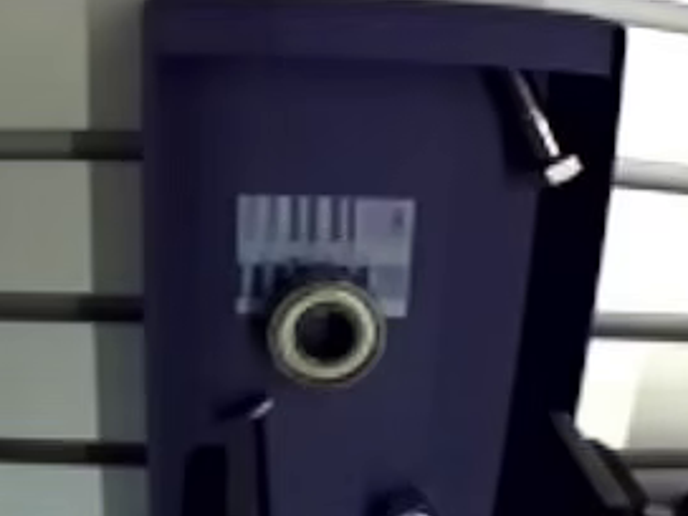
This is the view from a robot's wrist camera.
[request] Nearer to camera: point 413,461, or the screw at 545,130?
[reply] screw at 545,130
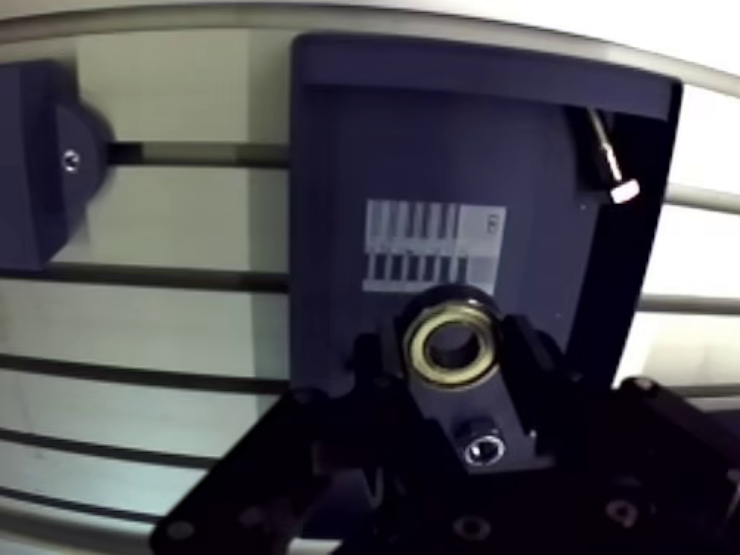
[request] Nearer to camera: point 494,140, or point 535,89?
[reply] point 535,89
